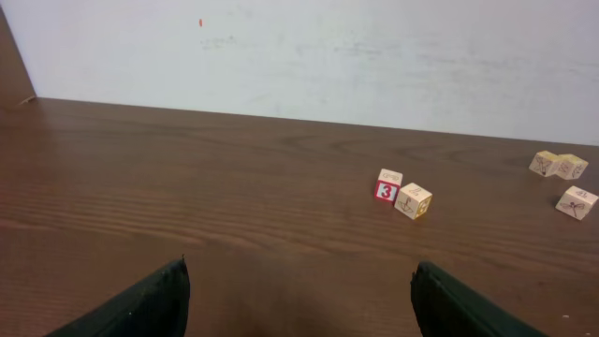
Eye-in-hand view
Okay, point 570,314 versus point 181,201: which one's closer to the camera?
A) point 181,201
B) point 570,314
B
Which lies at the greater depth: point 378,241 or point 78,157?
A) point 78,157
B) point 378,241
A
Next: depth of point 187,202 minus depth of point 284,312.
A) 2.4 inches
B) 4.5 inches
B
Depth reading at point 579,78?
A) 84.8 inches
B) 33.7 inches
C) 21.2 inches
D) 53.5 inches
C
Say how far point 570,314 is from point 78,157.
A) 16.0 inches
B) 24.4 inches
B
